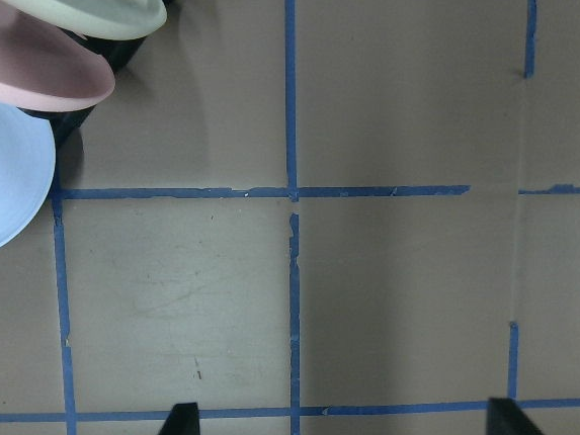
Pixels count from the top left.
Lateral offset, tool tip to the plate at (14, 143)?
Left 29.1 centimetres
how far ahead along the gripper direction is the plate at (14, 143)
30.3 centimetres
